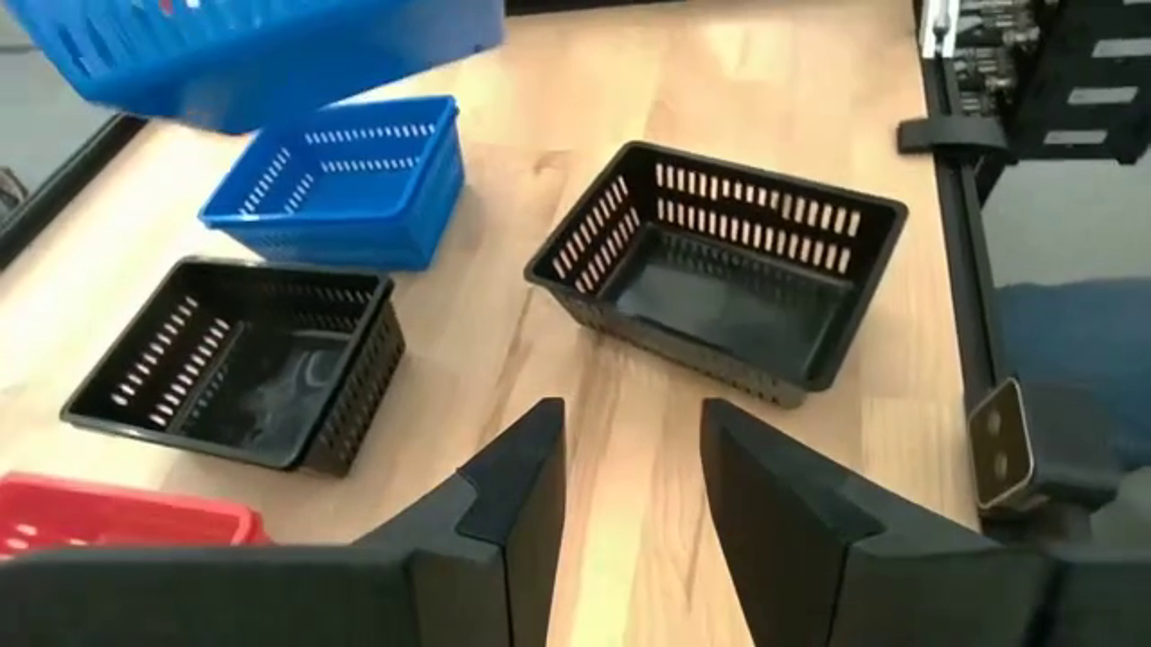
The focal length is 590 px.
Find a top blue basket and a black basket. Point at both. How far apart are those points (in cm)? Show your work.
Top blue basket: at (225, 65), depth ≈ 17.4 cm
Black basket: at (713, 259), depth ≈ 34.3 cm
Offset across the image ≈ 18.9 cm
Depth offset = 34.3 − 17.4 = 16.9 cm
Distance = √(offset across the image² + depth offset²) = √(18.9² + 16.9²) = 25.4 cm
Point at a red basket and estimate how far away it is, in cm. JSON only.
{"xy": [58, 513], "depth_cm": 27.5}
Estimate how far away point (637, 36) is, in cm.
49.3
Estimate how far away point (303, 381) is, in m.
0.353
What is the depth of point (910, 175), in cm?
35.2
